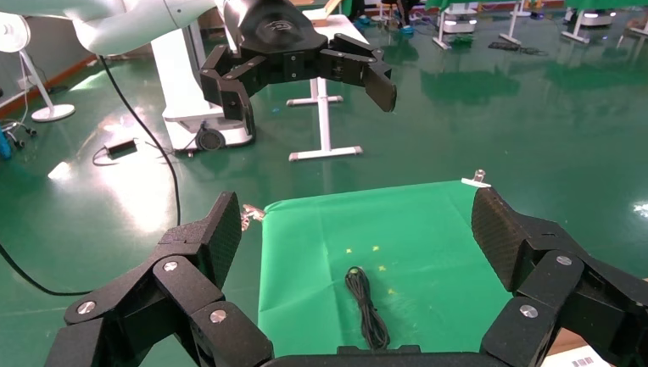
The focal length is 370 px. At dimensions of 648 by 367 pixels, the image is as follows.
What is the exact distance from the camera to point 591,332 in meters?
0.095

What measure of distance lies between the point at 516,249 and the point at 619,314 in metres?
0.031

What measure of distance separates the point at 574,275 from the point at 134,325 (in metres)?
0.111

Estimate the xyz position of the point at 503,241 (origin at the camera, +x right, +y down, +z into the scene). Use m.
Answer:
(0.061, 0.020, 0.124)

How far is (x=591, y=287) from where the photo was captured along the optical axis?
0.316 feet

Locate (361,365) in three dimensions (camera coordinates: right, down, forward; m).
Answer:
(0.007, 0.033, 0.066)

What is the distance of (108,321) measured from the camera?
8.6cm

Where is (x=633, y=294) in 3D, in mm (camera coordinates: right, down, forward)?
(75, 27, 88)

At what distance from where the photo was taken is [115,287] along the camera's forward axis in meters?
0.095

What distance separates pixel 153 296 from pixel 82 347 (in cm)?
2.3

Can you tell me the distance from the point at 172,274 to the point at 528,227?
10.8cm

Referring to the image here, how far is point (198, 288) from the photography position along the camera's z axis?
0.093 metres

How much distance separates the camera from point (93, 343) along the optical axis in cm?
7.7

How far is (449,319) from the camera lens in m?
0.640

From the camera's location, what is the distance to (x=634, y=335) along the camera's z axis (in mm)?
86

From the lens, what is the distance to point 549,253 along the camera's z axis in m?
0.101
